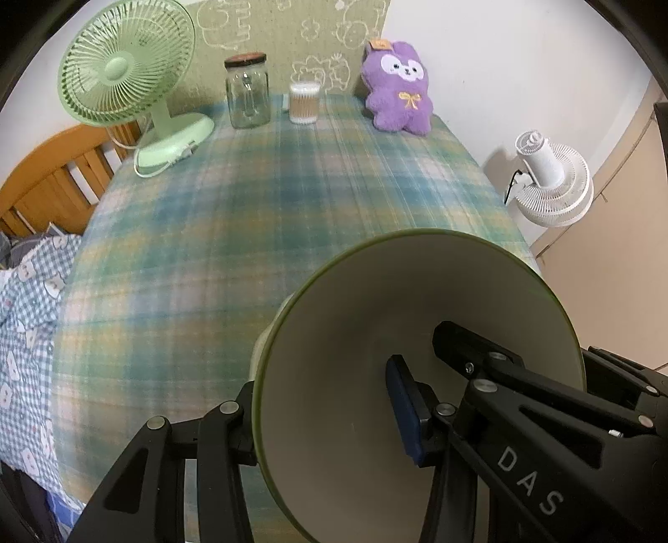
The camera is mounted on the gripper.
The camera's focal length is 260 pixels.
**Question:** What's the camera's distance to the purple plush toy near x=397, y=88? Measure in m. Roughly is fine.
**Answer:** 0.35 meters.

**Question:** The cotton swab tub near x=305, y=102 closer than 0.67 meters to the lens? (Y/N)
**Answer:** Y.

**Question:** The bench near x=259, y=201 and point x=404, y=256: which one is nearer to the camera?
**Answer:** Point x=404, y=256.

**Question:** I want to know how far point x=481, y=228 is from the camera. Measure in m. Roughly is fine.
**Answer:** 0.32 meters.

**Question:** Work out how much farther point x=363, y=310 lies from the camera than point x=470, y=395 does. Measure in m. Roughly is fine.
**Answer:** 0.05 meters.

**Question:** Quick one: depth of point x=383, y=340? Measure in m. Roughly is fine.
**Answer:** 0.12 meters.

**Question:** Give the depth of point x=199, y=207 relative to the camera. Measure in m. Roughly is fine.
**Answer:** 0.29 meters.

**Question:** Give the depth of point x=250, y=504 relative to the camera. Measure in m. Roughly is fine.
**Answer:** 0.16 meters.

